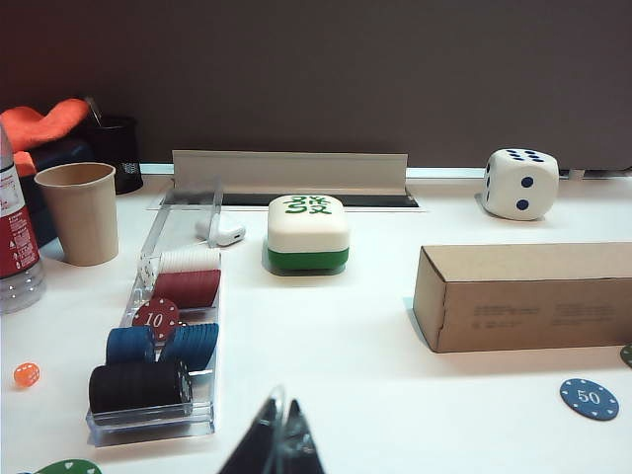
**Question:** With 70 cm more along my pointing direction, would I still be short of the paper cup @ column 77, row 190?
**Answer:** no

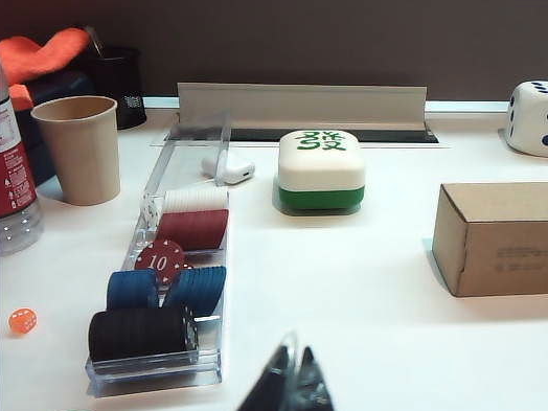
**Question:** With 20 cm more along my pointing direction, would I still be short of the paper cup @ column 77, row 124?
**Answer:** yes

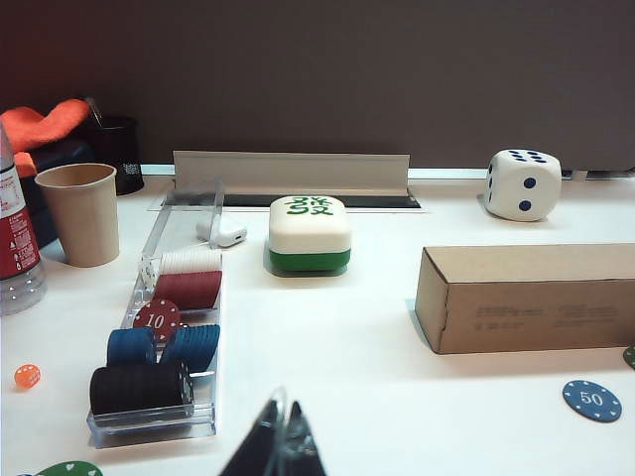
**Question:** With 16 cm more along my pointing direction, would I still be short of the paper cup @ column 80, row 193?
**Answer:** yes

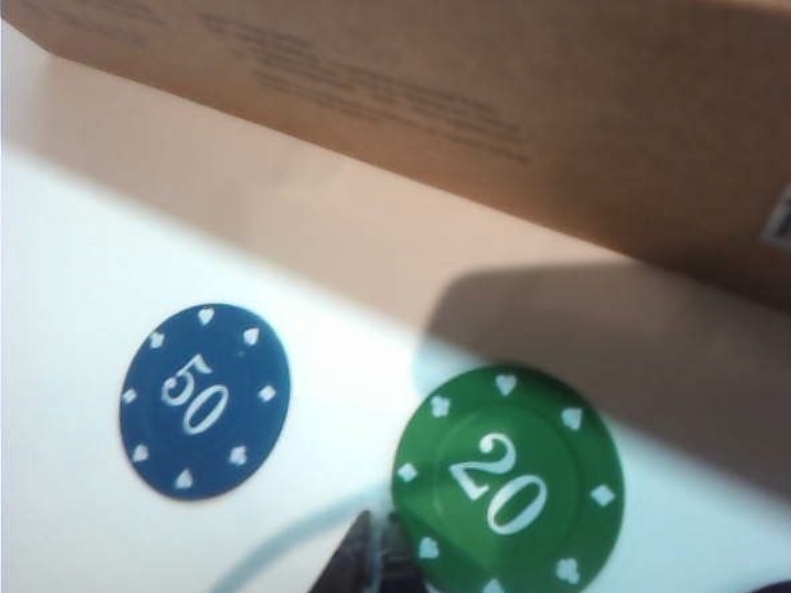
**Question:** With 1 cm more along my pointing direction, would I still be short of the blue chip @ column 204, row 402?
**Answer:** yes

